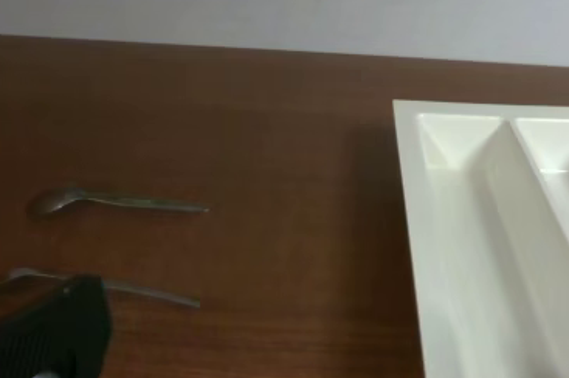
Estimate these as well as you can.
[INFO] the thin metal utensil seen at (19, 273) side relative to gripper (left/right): Left.
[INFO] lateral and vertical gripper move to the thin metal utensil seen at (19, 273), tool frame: Left 21cm, then down 15cm.
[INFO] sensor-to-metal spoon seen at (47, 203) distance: 37cm.
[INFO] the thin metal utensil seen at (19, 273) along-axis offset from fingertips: 17cm.
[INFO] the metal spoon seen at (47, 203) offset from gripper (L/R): Left 22cm.
